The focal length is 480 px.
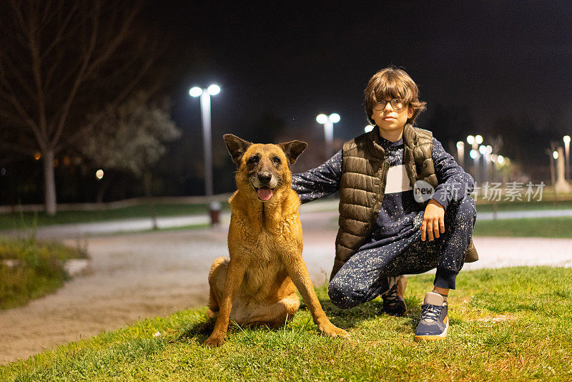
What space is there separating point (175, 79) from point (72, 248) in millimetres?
11521

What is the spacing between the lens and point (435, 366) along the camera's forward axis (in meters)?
2.26

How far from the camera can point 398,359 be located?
2314 mm

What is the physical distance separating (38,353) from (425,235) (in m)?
3.14

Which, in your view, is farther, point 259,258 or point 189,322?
point 189,322

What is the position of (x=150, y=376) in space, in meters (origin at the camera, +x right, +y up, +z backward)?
(-0.69, -0.95, -2.43)

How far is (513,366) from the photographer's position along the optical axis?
2260mm

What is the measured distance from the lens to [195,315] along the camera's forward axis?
3.75m

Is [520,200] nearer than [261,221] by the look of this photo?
No

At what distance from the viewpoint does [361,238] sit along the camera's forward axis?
305cm

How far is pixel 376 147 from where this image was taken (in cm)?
303

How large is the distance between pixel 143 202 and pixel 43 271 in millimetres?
17237

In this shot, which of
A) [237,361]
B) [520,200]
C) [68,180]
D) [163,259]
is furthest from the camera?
[68,180]

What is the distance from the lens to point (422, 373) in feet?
7.22

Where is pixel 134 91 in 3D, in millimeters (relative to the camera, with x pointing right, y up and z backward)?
(-5774, 3763, -18062)

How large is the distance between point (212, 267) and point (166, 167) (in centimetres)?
2192

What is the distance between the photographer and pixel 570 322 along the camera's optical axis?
2.85 meters

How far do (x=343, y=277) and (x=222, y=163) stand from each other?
20007 mm

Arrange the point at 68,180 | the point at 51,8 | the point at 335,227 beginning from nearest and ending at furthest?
the point at 335,227, the point at 51,8, the point at 68,180

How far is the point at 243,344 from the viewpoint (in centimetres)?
260

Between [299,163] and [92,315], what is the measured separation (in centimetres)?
754

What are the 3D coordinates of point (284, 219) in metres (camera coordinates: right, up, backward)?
(-0.01, -0.16, -2.59)

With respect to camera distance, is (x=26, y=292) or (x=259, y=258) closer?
(x=259, y=258)
